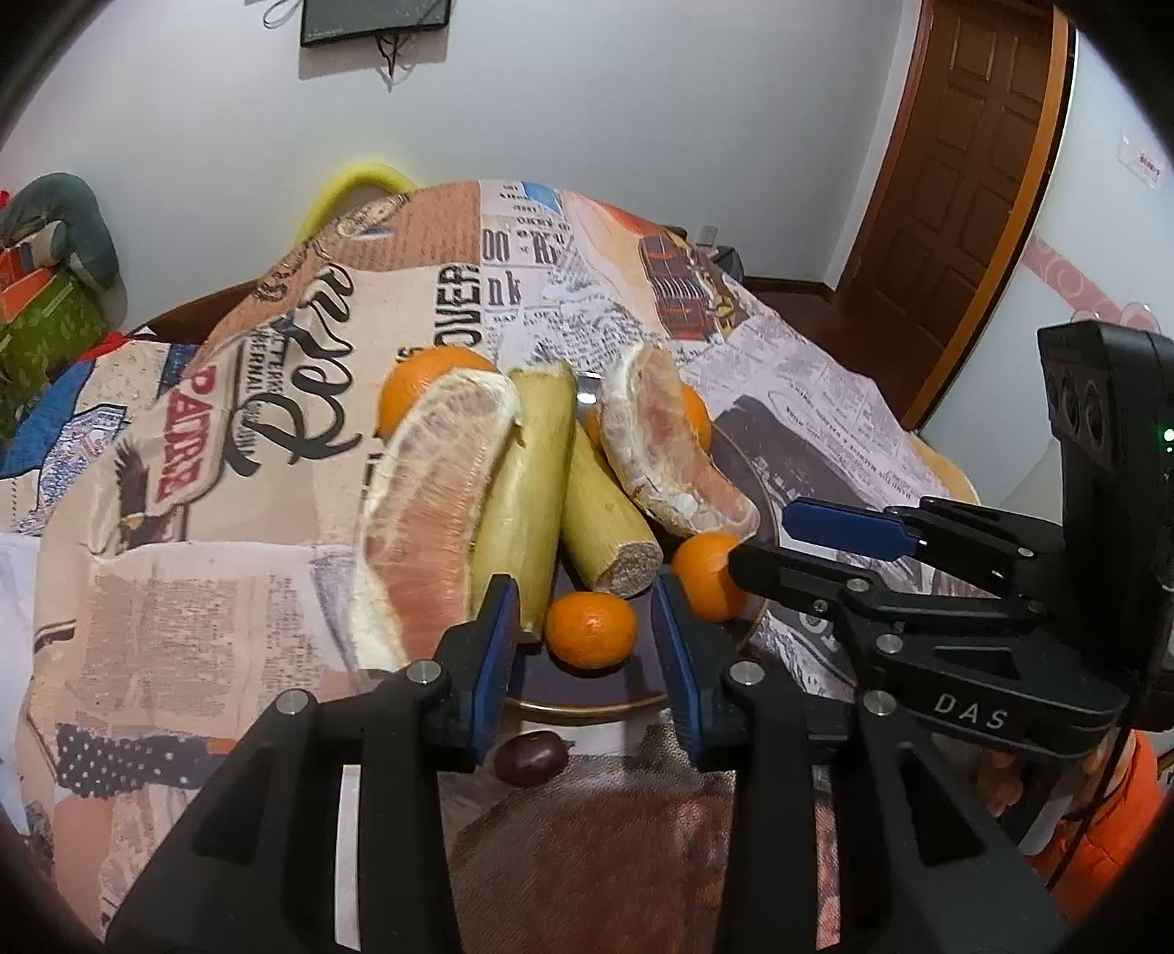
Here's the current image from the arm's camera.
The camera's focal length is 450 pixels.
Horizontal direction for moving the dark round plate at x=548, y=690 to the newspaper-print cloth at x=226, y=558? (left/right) Left
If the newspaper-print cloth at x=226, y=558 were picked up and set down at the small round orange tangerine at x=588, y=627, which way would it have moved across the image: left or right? Right
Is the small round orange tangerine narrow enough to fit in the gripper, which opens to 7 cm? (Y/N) Y
